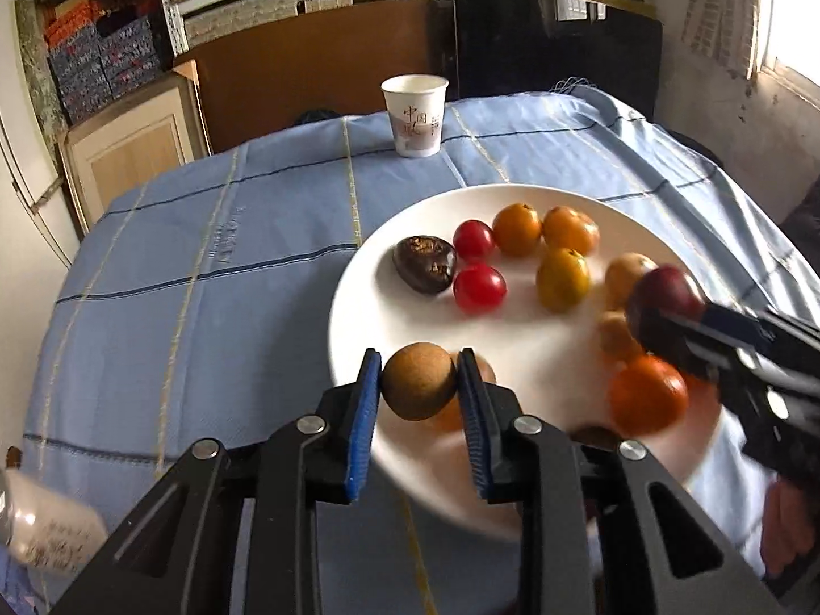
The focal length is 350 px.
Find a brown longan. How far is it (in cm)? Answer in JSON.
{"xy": [418, 381], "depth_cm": 10.6}
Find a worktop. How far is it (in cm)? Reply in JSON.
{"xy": [196, 252], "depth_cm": 29.4}
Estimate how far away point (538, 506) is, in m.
0.054
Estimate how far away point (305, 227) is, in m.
0.308
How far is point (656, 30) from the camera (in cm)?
93.9
